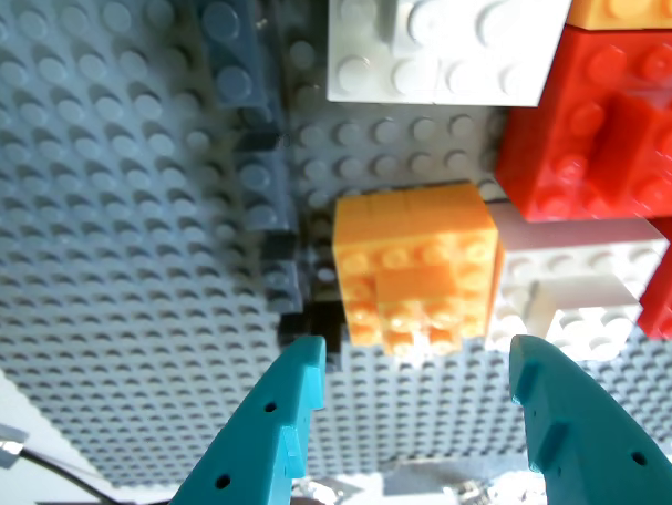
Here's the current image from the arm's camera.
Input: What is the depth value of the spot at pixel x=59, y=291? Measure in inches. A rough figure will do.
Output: 5 inches.
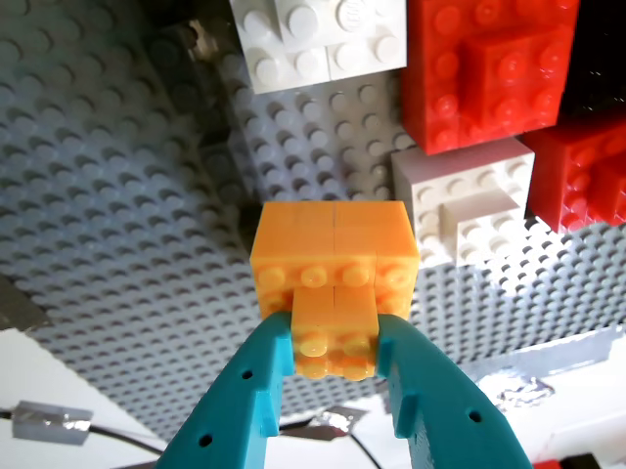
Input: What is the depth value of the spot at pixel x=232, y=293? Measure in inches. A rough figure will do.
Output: 6 inches.
